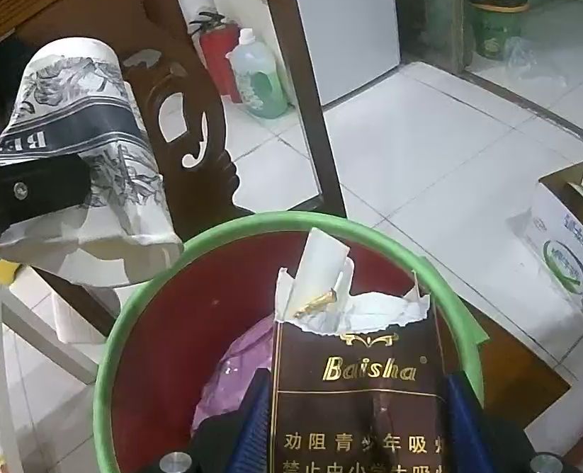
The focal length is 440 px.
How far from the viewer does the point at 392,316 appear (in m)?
0.113

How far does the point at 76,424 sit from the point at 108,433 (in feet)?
3.313

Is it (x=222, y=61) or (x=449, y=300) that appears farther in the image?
(x=222, y=61)

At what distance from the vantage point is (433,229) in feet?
3.627

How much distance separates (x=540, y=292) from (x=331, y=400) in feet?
3.276

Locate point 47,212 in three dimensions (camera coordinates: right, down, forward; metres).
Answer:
(-0.082, -0.009, 0.130)

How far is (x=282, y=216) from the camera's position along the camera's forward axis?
311 mm

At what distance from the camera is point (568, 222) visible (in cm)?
82.0

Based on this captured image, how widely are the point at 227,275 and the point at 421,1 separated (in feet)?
5.305

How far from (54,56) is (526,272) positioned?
1.059 m

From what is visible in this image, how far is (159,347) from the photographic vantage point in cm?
31.7

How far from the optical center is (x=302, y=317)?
0.115 metres

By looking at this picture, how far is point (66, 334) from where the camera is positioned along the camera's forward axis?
0.516 m

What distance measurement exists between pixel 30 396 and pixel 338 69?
153.6 cm

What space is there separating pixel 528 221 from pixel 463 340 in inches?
38.83

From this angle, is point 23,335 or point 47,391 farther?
point 47,391

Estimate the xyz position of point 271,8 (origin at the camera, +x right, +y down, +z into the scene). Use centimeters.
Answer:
(-2.8, -24.2, 41.7)

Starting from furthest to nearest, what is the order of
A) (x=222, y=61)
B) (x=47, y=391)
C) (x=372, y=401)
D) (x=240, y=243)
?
(x=222, y=61) → (x=47, y=391) → (x=240, y=243) → (x=372, y=401)

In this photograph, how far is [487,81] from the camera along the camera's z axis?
149.4 centimetres

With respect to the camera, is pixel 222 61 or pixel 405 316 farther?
pixel 222 61

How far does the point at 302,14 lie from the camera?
4.297ft

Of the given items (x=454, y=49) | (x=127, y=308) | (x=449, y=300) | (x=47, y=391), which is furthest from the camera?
(x=454, y=49)

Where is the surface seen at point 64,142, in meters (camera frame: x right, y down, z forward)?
(-0.083, -0.035, 0.140)
